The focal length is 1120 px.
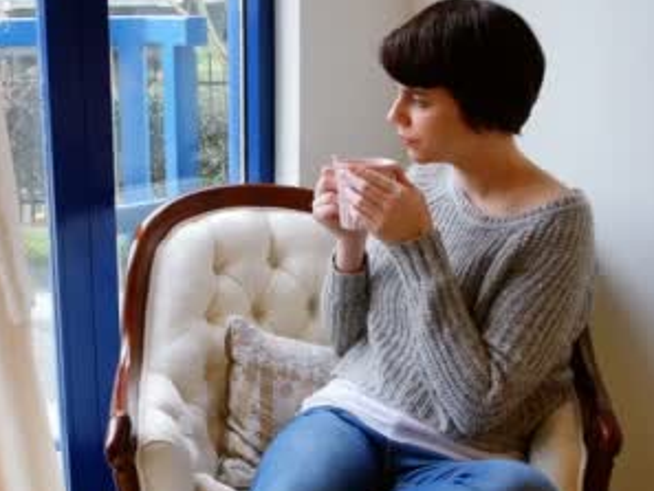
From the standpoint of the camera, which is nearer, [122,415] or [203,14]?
[122,415]

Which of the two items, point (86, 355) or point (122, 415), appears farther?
point (86, 355)

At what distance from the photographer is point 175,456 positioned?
5.27 ft

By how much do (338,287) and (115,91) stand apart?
26.7 inches

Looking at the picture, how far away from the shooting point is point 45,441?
74.9 inches

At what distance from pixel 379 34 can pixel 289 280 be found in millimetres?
624

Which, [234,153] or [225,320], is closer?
[225,320]

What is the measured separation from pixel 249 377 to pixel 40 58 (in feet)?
2.32

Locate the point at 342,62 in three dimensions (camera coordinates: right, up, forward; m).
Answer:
(0.03, 0.37, 2.27)

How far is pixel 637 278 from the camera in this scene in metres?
1.98

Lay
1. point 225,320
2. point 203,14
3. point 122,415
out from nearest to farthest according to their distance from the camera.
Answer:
1. point 122,415
2. point 225,320
3. point 203,14

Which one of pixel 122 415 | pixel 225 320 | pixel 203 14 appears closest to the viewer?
pixel 122 415

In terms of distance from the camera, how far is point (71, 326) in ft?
6.92

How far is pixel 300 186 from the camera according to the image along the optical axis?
2287mm

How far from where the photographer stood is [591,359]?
1757mm

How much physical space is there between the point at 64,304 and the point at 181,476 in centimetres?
60

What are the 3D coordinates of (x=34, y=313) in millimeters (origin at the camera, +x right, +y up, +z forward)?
(-540, -126, 2023)

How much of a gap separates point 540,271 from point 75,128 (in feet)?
2.99

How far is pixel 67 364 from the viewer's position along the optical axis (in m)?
2.12

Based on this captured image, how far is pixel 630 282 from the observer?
1.99m

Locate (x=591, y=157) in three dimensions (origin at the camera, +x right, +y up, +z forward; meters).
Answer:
(0.46, 0.15, 2.01)

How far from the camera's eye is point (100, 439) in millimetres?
2203

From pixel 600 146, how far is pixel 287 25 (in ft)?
2.17
